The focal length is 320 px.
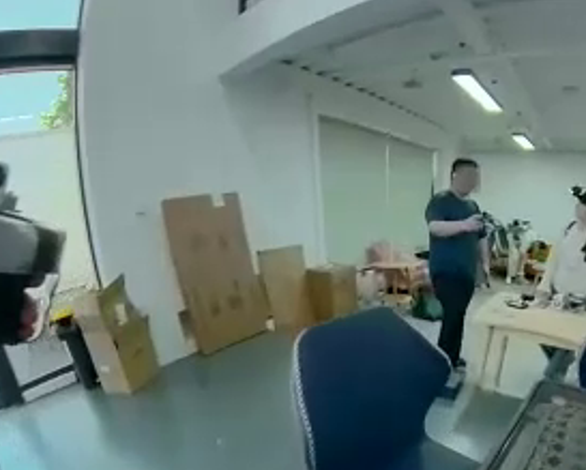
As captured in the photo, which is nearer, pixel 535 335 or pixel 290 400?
pixel 535 335

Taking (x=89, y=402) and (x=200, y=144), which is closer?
(x=89, y=402)

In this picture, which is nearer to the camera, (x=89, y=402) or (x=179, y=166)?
(x=89, y=402)

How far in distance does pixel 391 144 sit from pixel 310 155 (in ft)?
5.95

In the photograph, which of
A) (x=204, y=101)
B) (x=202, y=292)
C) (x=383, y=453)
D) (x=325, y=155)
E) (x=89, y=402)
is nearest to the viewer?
(x=383, y=453)

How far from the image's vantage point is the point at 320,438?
0.50m

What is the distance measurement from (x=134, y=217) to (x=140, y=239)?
179 millimetres

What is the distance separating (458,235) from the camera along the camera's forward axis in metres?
2.25

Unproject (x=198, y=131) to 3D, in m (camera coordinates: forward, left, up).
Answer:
(3.162, 0.859, 0.944)

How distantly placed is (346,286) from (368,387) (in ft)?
10.42

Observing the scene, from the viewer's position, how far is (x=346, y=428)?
22.43 inches

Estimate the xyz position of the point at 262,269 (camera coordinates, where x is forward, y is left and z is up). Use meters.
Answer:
(3.486, 0.314, -0.346)

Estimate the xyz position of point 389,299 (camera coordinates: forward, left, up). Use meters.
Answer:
(4.252, -1.294, -0.837)

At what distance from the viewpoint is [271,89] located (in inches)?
144.42

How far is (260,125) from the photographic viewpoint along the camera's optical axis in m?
3.61

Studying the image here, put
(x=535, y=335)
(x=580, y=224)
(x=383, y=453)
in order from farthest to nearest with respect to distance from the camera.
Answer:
(x=580, y=224)
(x=535, y=335)
(x=383, y=453)

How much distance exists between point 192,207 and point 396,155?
361.0 cm

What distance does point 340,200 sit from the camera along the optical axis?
445.1cm

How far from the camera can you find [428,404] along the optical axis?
28.03 inches

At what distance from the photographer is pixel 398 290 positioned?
437.8cm

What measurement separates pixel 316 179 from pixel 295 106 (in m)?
0.86

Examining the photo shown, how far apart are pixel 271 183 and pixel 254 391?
7.539 feet

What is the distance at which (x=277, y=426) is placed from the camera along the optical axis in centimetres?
157.7
